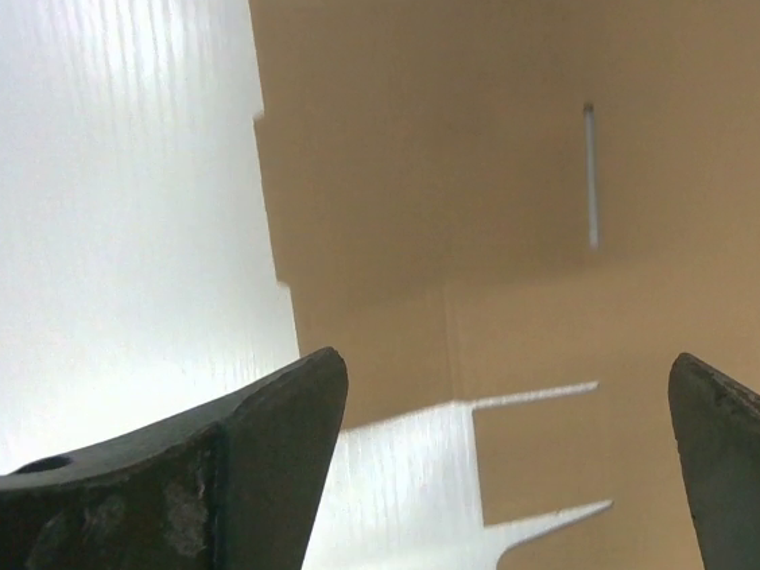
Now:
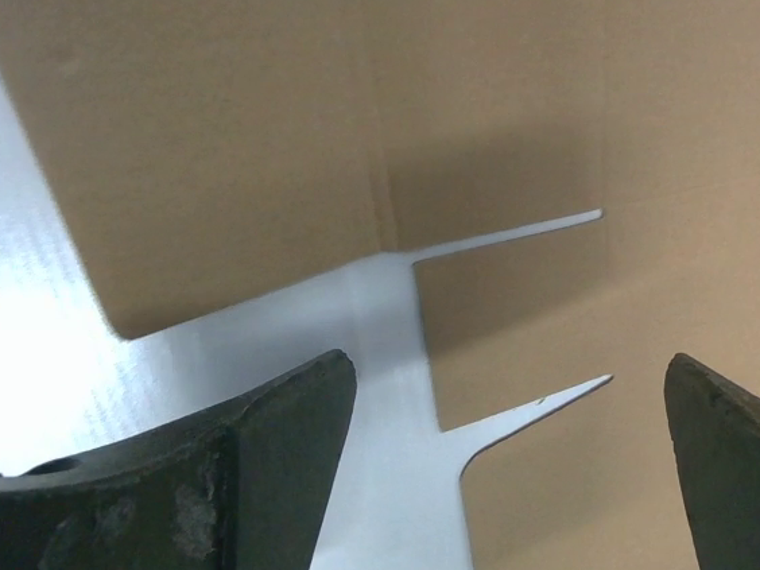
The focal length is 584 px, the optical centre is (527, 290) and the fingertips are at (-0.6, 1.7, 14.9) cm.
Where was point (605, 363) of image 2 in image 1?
[607, 491]
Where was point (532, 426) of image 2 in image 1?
[552, 532]
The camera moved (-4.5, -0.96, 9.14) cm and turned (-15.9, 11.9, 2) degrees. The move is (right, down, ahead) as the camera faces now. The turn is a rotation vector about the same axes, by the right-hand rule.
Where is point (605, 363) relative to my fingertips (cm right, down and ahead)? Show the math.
In image 1: (607, 491)
Lens distortion: small
With the camera's turn undone = (607, 491) rotated by (15.9, -11.9, -2) degrees = (487, 320)
Disparity in x = 487 − 605 = -118 px
Pixels from centre = 487 − 527 = -40 px
Depth = (focal length × move right − pixels from centre × move ahead) / disparity = (584 × (-4.5) − (-40) × 9.14) / (-118) = (-2628 − (-365.6)) / (-118) = -2262.4 / (-118) = 19.2 cm
Right of the camera = (x − centre x) × depth / focal length = (605 − 527) × 19.2 / 584 = 2.6 cm
Down from the camera = (y − centre y) × depth / focal length = (363 − 290) × 19.2 / 584 = 2.4 cm
Offset = (right, down, depth) − fingertips = (2.6, 2.4, 19.2) − (-0.6, 1.7, 14.9) = (3.2, 0.7, 4.3) cm
Between the fingers? no
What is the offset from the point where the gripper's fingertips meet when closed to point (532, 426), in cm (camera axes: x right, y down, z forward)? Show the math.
In image 1: (552, 532)
Lens distortion: small
With the camera's turn undone = (552, 532) rotated by (15.9, -11.9, -2) degrees = (437, 360)
Disparity in x = 437 − 532 = -95 px
Pixels from centre = 437 − 527 = -90 px
Depth = (focal length × move right − pixels from centre × move ahead) / disparity = (584 × (-4.5) − (-90) × 9.14) / (-95) = (-2628 − (-822.6)) / (-95) = -1805.4 / (-95) = 19.0 cm
Right of the camera = (x − centre x) × depth / focal length = (532 − 527) × 19.0 / 584 = 0.2 cm
Down from the camera = (y − centre y) × depth / focal length = (426 − 290) × 19.0 / 584 = 4.4 cm
Offset = (right, down, depth) − fingertips = (0.2, 4.4, 19.0) − (-0.6, 1.7, 14.9) = (0.8, 2.7, 4.1) cm
Between the fingers? no
